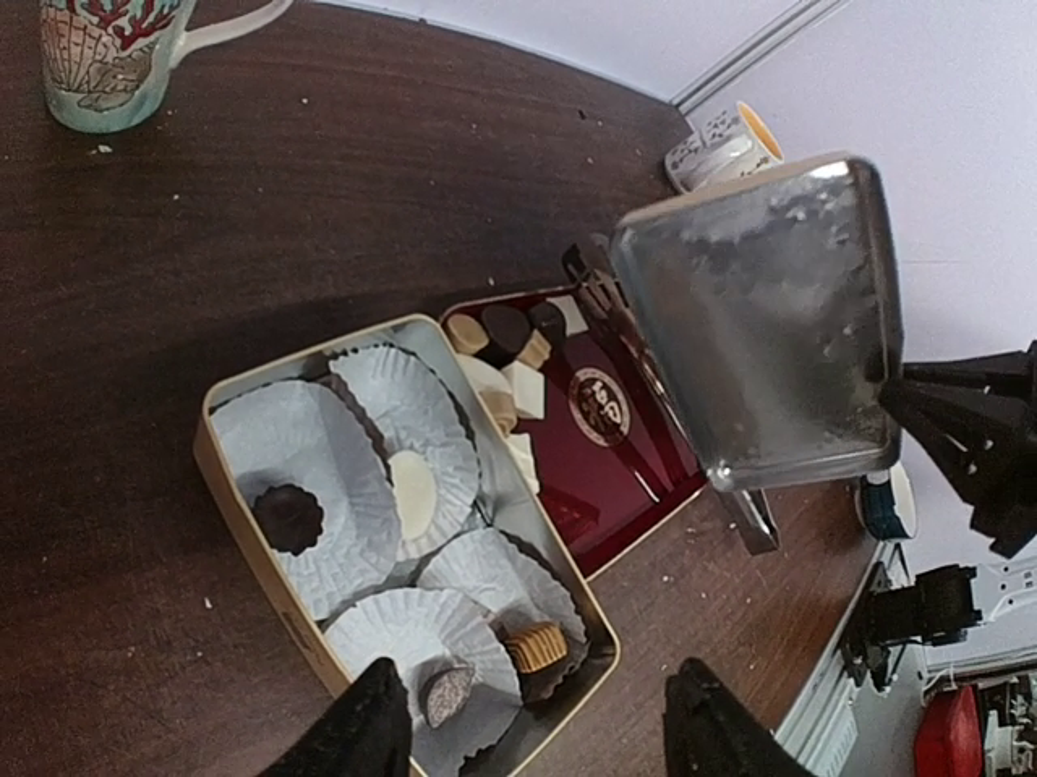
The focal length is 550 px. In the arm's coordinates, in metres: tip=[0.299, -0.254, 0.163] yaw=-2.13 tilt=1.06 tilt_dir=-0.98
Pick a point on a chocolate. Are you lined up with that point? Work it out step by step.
Chocolate: at (289, 513)
Going straight down, the gripper lands at: (329, 667)
Error right in the picture ≈ -0.026 m
Error up in the picture ≈ 0.059 m
Picture right, in the arm's axes = (cos(yaw), sin(yaw)) = (cos(-2.13), sin(-2.13)) = (-0.531, -0.848)
Picture up, in the arm's axes = (-sin(yaw), cos(yaw)) = (0.848, -0.531)
Move = error right × picture right + error up × picture up = -0.026 × (-0.531, -0.848) + 0.059 × (0.848, -0.531) = (0.064, -0.009) m
Goal = tip + move = (0.299, -0.254) + (0.064, -0.009) = (0.363, -0.263) m
Length of the move = √(0.064² + (-0.009)²) = 0.065 m
Lined up (within 0.02 m)? 0.065 ≥ 0.02, so no
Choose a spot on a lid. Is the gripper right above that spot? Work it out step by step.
Lid: at (762, 324)
Going straight down, the gripper lands at: (329, 667)
Error right in the picture ≈ 0.134 m
Error up in the picture ≈ 0.150 m
Picture right, in the arm's axes = (cos(yaw), sin(yaw)) = (cos(-2.13), sin(-2.13)) = (-0.531, -0.848)
Picture up, in the arm's axes = (-sin(yaw), cos(yaw)) = (0.848, -0.531)
Move = error right × picture right + error up × picture up = 0.134 × (-0.531, -0.848) + 0.150 × (0.848, -0.531) = (0.056, -0.193) m
Goal = tip + move = (0.299, -0.254) + (0.056, -0.193) = (0.355, -0.447) m
Length of the move = √(0.056² + (-0.193)²) = 0.201 m
Lined up (within 0.02 m)? 0.201 ≥ 0.02, so no
